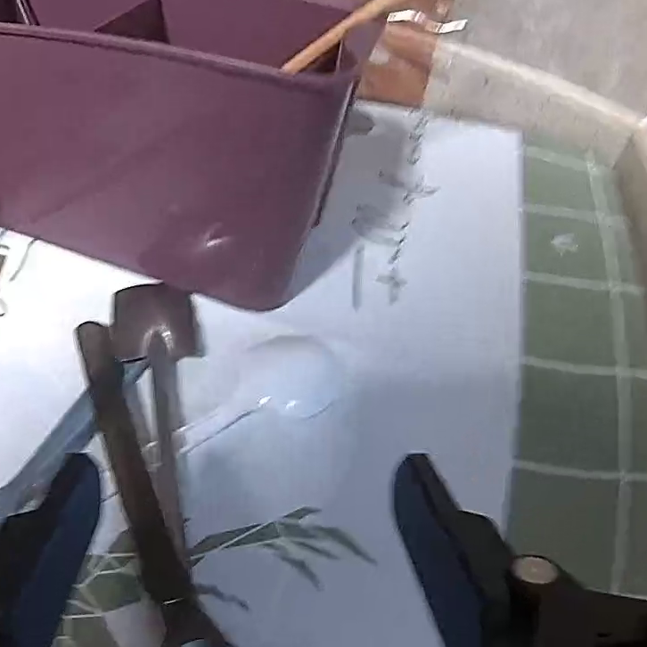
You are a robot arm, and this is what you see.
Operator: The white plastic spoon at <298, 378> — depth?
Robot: It's about 8.2 in away.
